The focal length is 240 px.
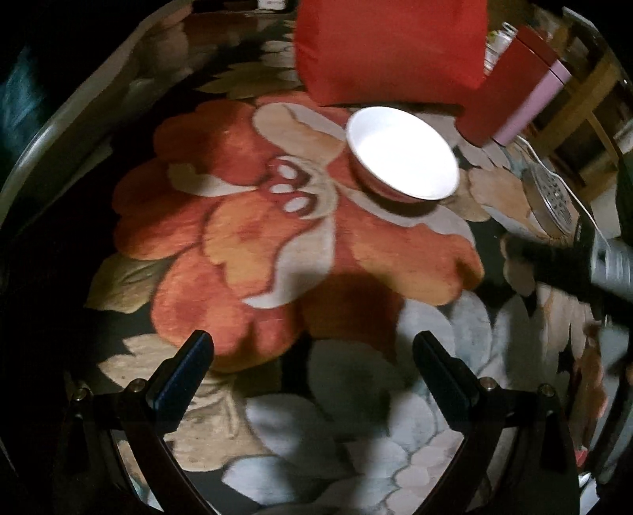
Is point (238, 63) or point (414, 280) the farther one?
point (238, 63)

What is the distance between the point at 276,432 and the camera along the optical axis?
15.1 cm

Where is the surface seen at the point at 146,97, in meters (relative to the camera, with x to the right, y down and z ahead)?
(-0.232, -0.229, 0.214)

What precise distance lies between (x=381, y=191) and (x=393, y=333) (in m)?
0.12

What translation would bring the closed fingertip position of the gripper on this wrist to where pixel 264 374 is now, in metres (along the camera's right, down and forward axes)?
(-0.038, 0.046, 0.034)

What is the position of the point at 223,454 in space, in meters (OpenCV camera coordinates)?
(-0.072, 0.150, 0.138)

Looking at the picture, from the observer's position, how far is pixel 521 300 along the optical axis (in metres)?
0.22

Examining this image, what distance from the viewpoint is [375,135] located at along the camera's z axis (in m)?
0.21

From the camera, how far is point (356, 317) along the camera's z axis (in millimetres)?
186

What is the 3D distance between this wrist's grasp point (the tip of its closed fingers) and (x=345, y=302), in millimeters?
64

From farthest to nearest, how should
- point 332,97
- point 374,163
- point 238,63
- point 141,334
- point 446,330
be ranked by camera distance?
point 238,63
point 332,97
point 374,163
point 446,330
point 141,334

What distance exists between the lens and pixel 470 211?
239 mm

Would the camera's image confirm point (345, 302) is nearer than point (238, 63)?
Yes

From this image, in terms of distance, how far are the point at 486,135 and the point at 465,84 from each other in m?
0.08

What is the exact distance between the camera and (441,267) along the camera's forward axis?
0.21 meters

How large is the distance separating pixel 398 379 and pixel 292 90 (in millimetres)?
345

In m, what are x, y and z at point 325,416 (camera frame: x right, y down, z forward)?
(0.007, 0.116, 0.160)

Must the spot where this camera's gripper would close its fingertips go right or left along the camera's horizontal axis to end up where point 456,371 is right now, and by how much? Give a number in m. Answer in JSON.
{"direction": "right", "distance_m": 0.053}

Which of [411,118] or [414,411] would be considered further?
[411,118]

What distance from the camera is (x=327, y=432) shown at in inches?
6.14

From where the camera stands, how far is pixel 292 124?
23.7cm

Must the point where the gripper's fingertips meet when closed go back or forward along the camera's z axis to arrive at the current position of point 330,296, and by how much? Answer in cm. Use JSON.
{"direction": "forward", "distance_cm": 5.8}

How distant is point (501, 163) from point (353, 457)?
0.45 meters

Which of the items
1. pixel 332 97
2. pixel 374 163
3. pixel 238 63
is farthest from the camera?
pixel 238 63

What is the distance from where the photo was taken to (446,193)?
17.8 centimetres

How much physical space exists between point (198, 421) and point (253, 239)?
0.16 m
